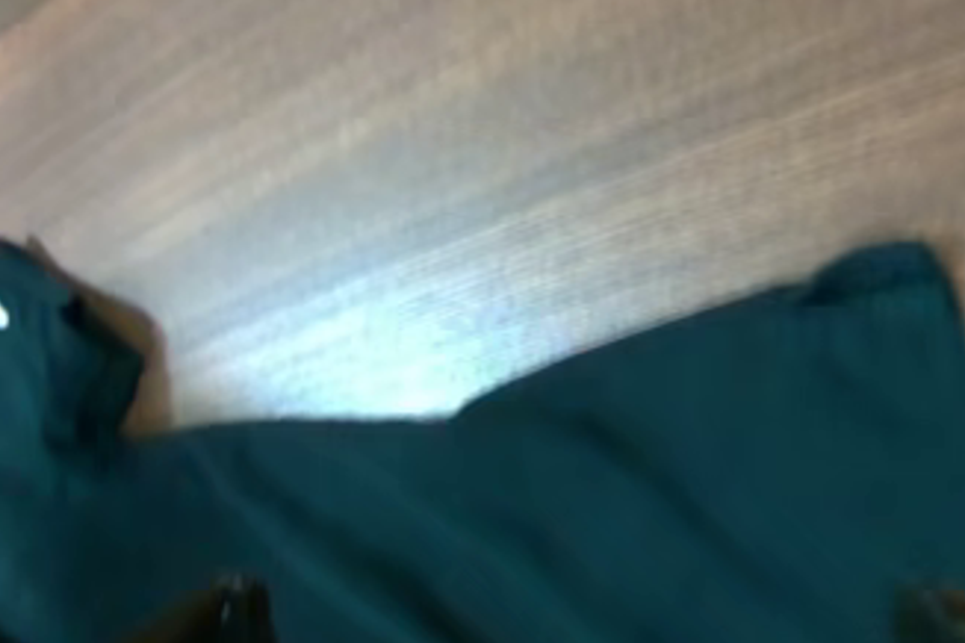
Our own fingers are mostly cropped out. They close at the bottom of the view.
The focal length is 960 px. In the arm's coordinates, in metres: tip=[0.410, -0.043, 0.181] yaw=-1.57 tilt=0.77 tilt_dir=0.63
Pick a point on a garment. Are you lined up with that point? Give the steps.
Garment: pixel (591, 567)
Where the gripper would land if lowered straight down: (929, 500)
Gap right in the image ≈ -0.106 m
Gap up in the image ≈ -0.026 m
Image right, in the arm's axes = (cos(yaw), sin(yaw)) = (cos(-1.57), sin(-1.57)) = (0.001, -1.000)
Image up, in the arm's axes = (-sin(yaw), cos(yaw)) = (1.000, 0.001)
Move = gap right × image right + gap up × image up = -0.106 × (0.001, -1.000) + (-0.026) × (1.000, 0.001) = (-0.026, 0.106) m
Target = tip + move = (0.410, -0.043) + (-0.026, 0.106) = (0.384, 0.063) m
Distance to move = √((-0.026)² + 0.106²) = 0.109 m
Lined up (within 0.02 m)? 0.109 ≥ 0.02, so no
